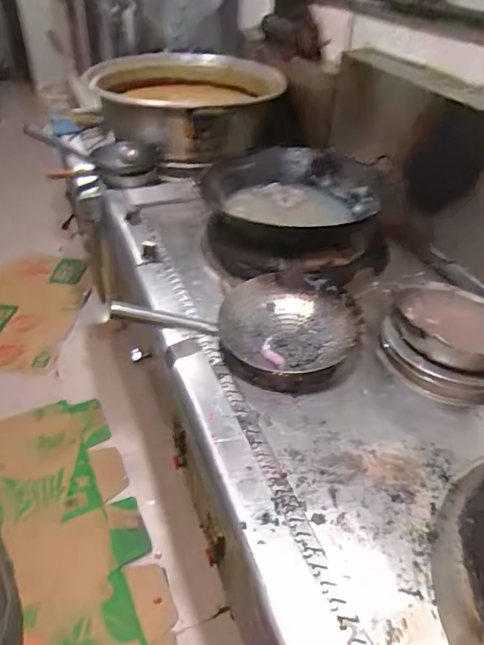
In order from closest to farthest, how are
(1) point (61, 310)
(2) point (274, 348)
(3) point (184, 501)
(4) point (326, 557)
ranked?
(4) point (326, 557) → (2) point (274, 348) → (3) point (184, 501) → (1) point (61, 310)

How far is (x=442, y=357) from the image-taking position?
0.914 meters

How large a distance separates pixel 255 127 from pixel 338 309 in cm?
64.8

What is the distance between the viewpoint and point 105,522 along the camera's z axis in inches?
60.75

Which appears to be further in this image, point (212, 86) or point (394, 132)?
point (212, 86)

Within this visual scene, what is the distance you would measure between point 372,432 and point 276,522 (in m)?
0.274

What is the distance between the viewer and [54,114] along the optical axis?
1.683 metres

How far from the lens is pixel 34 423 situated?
5.552ft

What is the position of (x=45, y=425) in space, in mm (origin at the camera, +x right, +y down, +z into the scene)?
(-695, 365, 1697)

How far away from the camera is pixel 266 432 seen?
35.19 inches

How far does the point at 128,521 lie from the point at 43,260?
4.233ft

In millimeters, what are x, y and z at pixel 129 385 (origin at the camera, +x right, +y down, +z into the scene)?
(-417, 234, 1781)

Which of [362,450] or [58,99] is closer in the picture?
[362,450]

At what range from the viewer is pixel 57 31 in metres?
1.727

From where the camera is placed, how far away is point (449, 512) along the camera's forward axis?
74.8 centimetres

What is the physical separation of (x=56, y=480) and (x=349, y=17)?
5.472ft

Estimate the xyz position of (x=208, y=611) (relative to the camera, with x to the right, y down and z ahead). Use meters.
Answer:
(-0.093, 0.796, 1.323)

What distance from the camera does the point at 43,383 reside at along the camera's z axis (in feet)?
6.307

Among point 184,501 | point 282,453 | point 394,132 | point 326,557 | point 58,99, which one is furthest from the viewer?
point 58,99

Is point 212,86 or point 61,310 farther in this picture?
point 61,310

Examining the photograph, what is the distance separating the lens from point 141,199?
4.576 feet

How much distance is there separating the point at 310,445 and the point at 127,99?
1161mm

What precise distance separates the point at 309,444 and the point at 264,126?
92.9 centimetres
